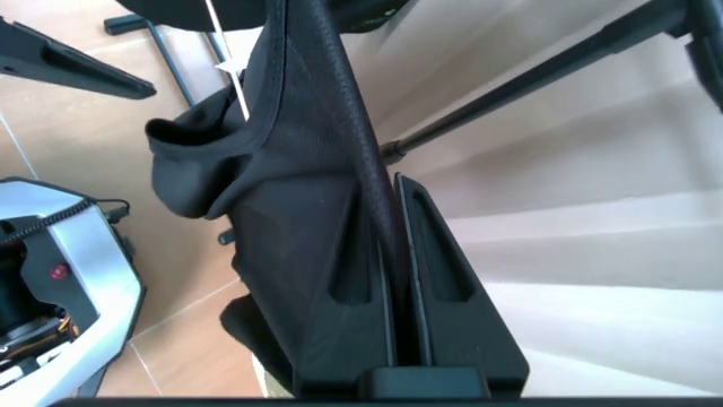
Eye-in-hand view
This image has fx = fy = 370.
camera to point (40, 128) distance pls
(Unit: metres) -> approx. 1.015 metres
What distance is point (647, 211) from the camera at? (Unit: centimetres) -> approx. 52.1 centimetres
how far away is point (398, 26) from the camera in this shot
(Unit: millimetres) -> approx. 746 millimetres
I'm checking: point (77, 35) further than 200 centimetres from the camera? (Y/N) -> N
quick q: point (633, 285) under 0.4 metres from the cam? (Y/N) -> N
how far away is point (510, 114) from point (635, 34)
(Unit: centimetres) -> approx. 37.7 centimetres
